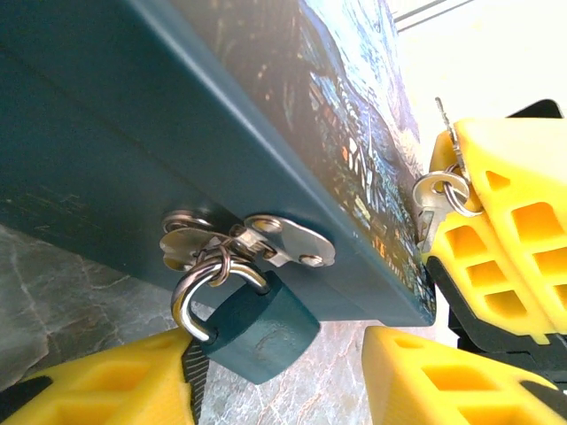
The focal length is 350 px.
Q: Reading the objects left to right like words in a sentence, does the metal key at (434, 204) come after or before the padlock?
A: after
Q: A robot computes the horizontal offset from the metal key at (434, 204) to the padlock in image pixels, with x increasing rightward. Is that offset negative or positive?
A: negative
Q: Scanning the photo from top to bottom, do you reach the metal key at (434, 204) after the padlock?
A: no
